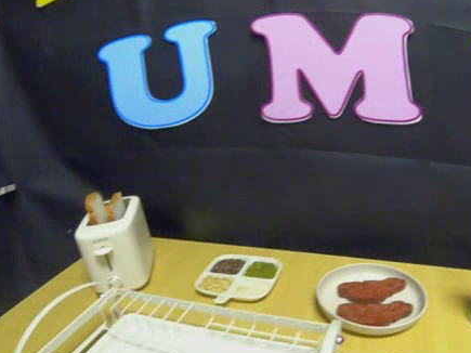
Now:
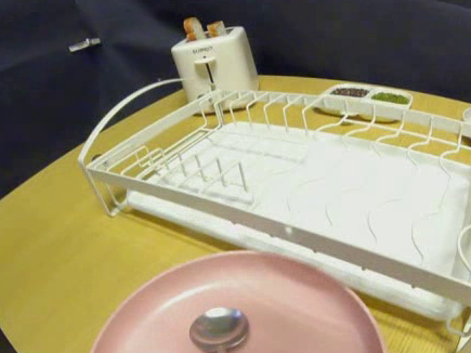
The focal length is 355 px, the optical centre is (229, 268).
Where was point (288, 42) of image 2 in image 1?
[180, 206]
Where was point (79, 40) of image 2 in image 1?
out of view
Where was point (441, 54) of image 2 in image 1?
[312, 210]
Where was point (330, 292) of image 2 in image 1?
out of view
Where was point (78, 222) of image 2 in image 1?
out of view
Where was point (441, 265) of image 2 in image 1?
out of view
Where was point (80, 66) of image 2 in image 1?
out of view
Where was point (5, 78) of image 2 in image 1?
out of view
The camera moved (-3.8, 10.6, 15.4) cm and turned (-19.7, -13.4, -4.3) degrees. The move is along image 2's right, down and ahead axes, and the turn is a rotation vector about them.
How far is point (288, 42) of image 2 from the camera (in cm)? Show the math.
Match in image 1: (180, 206)
Lens distortion: too large to triangulate
Estimated depth ~ 66.4 cm
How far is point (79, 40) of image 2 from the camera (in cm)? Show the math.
Match in image 1: out of view, so can't triangulate
Estimated depth ~ 77.7 cm
